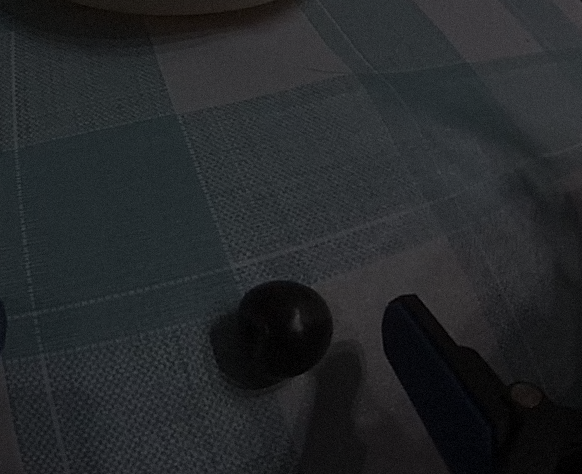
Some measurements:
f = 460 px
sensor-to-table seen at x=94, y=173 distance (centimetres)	17.0
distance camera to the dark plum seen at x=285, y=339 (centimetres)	13.4
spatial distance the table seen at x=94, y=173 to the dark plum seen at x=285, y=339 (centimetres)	10.2
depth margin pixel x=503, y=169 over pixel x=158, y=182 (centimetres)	4.2
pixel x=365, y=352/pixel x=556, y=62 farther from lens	pixel x=556, y=62
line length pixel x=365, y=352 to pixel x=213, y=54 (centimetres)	15.6
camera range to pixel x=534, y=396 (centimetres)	8.2
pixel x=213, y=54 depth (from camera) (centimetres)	21.2
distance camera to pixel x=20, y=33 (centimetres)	19.7
